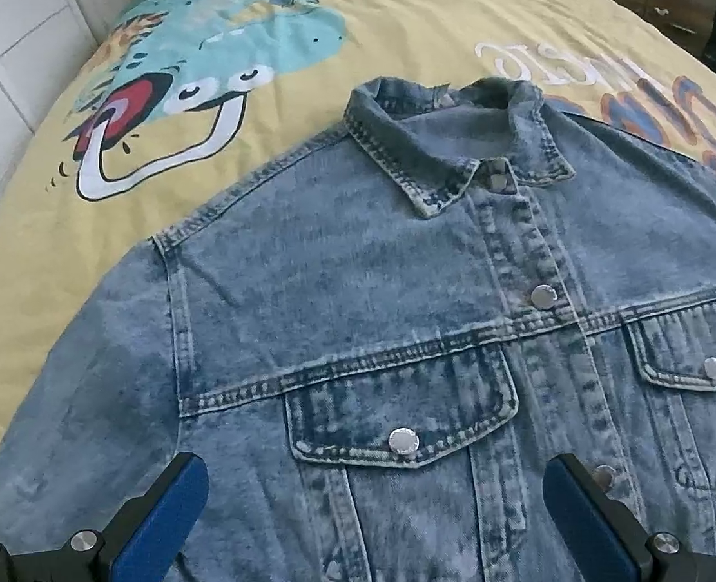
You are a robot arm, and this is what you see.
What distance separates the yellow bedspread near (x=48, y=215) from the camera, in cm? Estimated at 39.6 centimeters.
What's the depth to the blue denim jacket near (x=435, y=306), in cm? The blue denim jacket near (x=435, y=306) sits about 24.3 centimeters away.
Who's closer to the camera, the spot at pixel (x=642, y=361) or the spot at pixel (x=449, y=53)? The spot at pixel (x=642, y=361) is closer to the camera.
